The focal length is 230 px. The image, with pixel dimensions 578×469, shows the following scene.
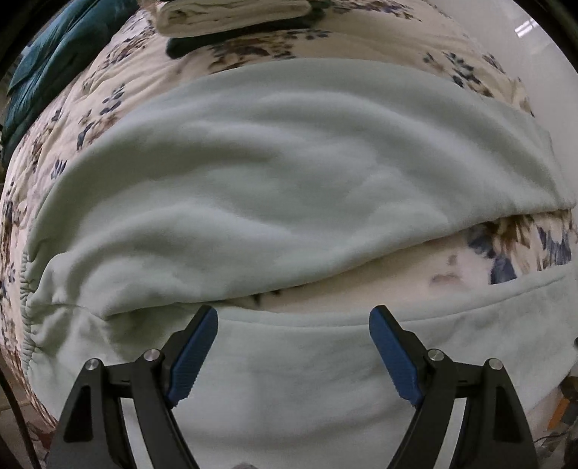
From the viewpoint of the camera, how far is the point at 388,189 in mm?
178

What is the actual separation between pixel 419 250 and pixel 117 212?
0.29m

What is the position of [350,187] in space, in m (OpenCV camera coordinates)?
(0.049, -0.038, 0.179)

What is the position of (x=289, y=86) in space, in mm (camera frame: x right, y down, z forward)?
(1, -148, 197)

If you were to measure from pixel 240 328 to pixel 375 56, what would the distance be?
1.100 feet

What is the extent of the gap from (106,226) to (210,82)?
0.19 meters

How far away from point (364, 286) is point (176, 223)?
163 mm

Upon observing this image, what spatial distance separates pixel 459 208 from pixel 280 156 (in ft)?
0.56

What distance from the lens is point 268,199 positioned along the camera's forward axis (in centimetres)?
18.1

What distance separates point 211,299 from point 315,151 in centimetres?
14.5

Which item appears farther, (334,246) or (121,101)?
(121,101)

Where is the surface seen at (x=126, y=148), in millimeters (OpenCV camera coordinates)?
(-186, -100, 204)

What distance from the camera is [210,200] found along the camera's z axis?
18.1 centimetres

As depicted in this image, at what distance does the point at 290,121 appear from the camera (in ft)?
0.61

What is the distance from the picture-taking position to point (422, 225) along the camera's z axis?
169 millimetres

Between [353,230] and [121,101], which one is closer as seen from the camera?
[353,230]

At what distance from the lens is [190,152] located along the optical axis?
0.19 meters

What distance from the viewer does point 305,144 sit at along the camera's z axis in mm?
181

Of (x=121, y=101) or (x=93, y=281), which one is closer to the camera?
(x=93, y=281)

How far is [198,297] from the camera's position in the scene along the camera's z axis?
16.9 cm

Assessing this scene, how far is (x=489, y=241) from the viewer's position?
6.92 inches
